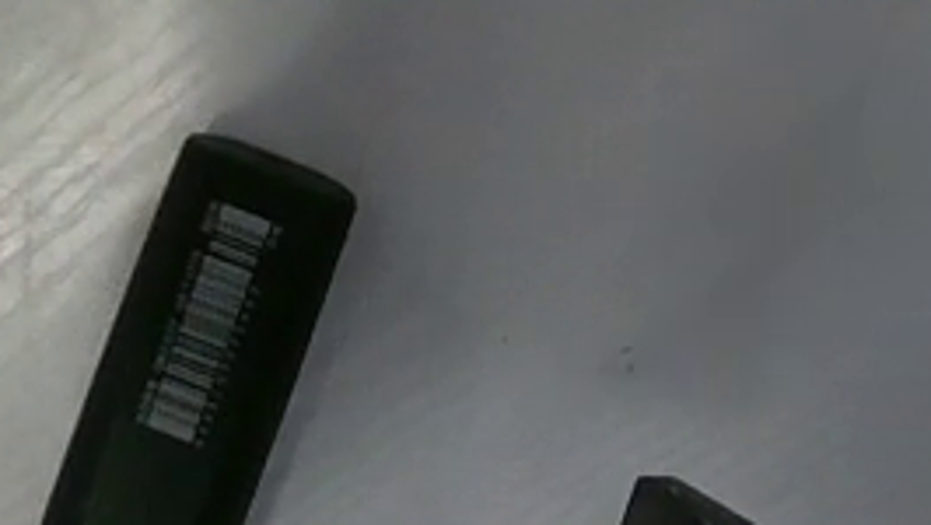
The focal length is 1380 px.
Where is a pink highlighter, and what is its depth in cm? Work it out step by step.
Location: (222, 309)
Opposite edges: (69, 455), (243, 518)
Span in the image = sqrt((243 - 69)^2 + (518 - 455)^2) = 185 px
True span ≈ 2.5 cm
Distance from the camera = focal length * true span / span in the image = 1380 * 2.5 / 185 = 18.6 cm
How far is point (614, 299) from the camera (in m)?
0.181
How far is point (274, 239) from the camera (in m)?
0.175
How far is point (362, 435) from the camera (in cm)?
19.3
